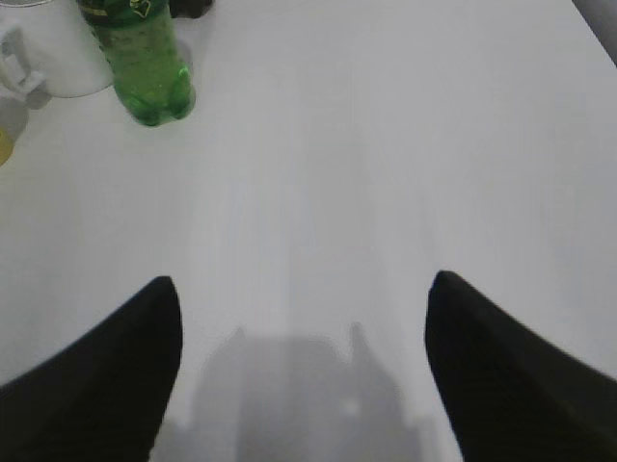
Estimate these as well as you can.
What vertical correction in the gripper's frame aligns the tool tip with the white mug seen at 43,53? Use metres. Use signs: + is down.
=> -0.035
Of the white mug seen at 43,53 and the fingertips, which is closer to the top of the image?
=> the white mug seen at 43,53
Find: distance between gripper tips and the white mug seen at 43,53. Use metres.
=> 0.341
